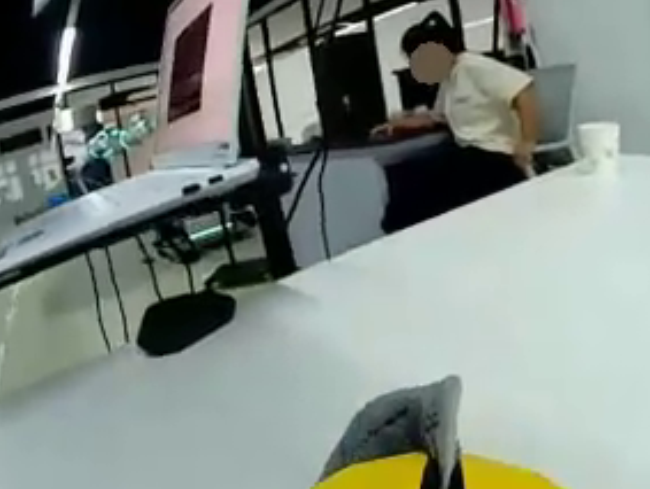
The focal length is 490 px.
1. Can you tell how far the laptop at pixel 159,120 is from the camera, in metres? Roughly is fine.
0.64 metres
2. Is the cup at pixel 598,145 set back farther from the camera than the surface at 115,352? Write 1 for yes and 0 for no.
1
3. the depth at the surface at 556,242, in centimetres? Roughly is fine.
44 centimetres
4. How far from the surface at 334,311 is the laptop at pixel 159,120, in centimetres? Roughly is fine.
41 centimetres
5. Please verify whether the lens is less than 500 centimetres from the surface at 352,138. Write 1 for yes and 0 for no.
1
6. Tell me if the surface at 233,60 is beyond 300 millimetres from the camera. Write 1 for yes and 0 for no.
1
